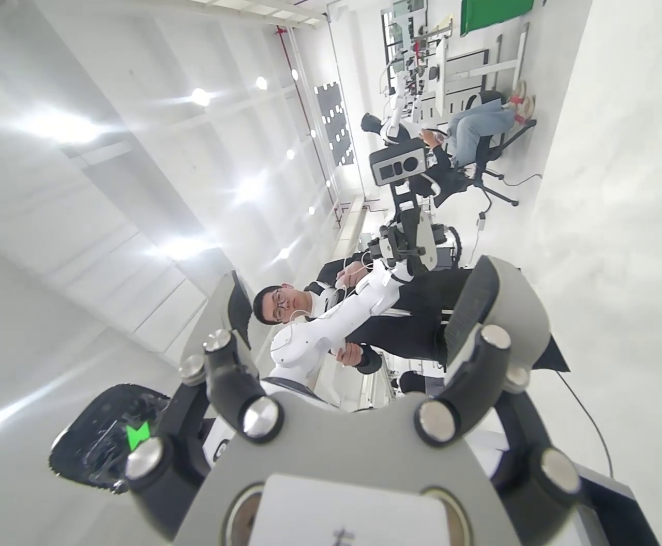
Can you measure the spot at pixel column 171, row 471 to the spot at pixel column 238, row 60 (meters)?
5.75 m
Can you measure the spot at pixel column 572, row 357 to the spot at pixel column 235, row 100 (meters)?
5.33 m
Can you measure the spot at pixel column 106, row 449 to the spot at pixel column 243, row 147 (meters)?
4.74 m
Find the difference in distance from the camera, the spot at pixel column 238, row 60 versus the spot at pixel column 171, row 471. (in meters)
4.08 m
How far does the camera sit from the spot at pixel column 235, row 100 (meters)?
4.11 m
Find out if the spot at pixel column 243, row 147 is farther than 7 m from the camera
no
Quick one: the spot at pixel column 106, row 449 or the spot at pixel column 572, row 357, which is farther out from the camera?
the spot at pixel column 106, row 449
